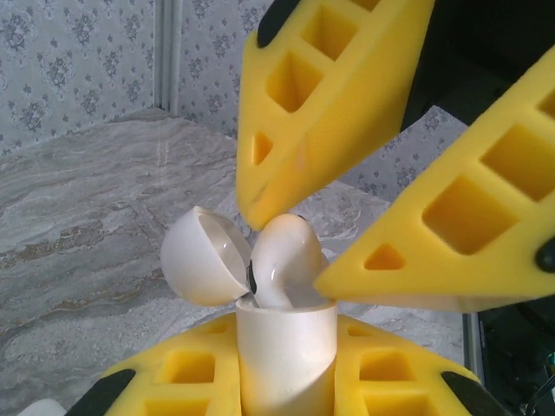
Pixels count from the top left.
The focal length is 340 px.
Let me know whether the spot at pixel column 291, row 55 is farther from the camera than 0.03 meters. Yes.
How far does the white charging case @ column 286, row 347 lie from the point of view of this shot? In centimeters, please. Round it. ~6 centimeters.
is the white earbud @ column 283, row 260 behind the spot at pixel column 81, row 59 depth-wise No.
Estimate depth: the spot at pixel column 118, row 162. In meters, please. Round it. ~0.58 meters.
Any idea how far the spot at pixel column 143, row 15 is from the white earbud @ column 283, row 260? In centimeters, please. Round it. ~79 centimeters.
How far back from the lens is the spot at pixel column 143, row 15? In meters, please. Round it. ~0.69 meters.
